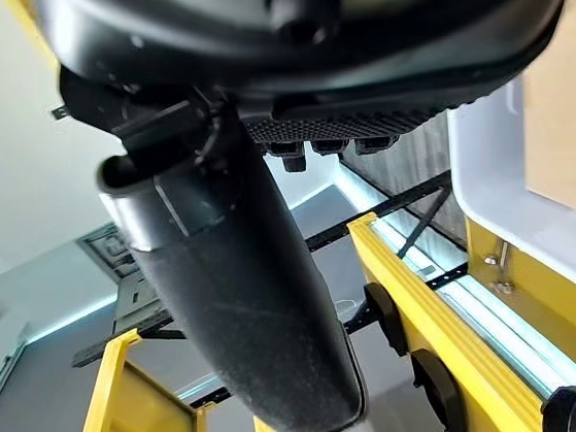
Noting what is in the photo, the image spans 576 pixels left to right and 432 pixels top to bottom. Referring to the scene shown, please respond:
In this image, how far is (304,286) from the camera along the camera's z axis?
0.071 m

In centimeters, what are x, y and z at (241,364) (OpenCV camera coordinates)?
(-1.1, 3.4, 7.0)

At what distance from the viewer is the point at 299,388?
7.6 centimetres

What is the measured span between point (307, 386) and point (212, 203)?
0.052 metres

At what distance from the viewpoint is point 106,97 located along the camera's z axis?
5.6 centimetres

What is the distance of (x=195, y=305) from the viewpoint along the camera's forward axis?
0.064 m

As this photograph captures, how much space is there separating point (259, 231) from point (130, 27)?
1.50 inches

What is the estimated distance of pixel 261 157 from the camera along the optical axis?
65 millimetres

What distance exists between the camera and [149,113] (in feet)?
0.185

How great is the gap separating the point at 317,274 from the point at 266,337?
19 mm

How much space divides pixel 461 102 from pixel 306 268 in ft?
0.156

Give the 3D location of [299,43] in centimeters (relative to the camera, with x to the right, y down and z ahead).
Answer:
(0.2, -2.6, 4.9)

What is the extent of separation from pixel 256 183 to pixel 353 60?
28mm

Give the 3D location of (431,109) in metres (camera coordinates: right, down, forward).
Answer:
(0.030, -0.022, 0.065)

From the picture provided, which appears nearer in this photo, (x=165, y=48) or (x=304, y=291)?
(x=165, y=48)

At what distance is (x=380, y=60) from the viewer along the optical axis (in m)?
0.051

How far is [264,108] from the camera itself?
6.1cm

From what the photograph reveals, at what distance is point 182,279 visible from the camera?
62 millimetres

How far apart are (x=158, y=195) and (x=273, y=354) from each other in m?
0.043
